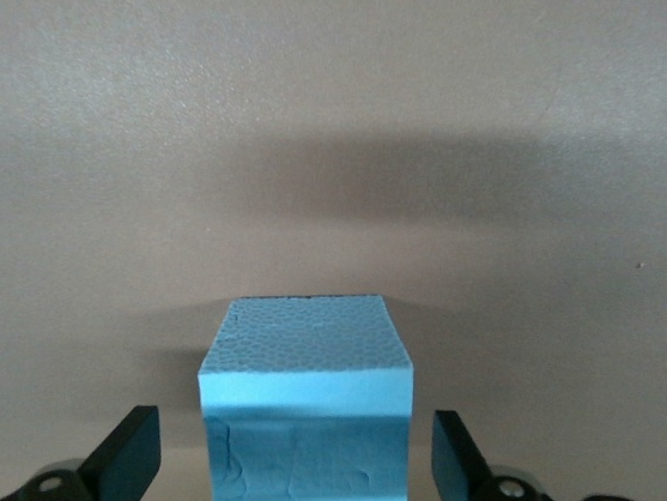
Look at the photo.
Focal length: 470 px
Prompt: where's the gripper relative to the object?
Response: Its two black fingers are on either side of the object, one to the left and one to the right.

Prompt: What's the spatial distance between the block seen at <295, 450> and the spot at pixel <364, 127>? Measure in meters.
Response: 0.108 m

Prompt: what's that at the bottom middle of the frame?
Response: It's a light blue foam-looking block with a dimpled top.

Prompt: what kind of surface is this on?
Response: It's a plain, smooth grey-beige surface with a slight sheen.

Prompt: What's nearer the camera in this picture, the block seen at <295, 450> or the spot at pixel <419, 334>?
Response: The block seen at <295, 450>

